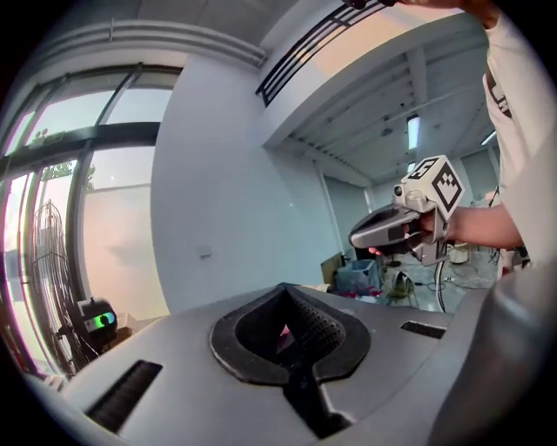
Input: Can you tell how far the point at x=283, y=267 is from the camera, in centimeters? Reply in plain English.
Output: The point at x=283, y=267 has a depth from the camera of 134.4 cm.
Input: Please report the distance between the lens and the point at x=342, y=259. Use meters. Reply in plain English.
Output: The z-distance from the camera to the point at x=342, y=259 is 2.015 m.
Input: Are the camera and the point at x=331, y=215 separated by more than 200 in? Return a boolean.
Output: False
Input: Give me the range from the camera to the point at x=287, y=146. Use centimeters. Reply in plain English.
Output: From the viewpoint of this photo, the point at x=287, y=146 is 180.7 cm away.
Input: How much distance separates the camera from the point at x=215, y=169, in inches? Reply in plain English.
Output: The point at x=215, y=169 has a depth from the camera of 43.6 in.
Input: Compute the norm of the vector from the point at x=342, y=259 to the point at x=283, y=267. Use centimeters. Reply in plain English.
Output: The Euclidean distance from the point at x=342, y=259 to the point at x=283, y=267 measures 119.7 cm.
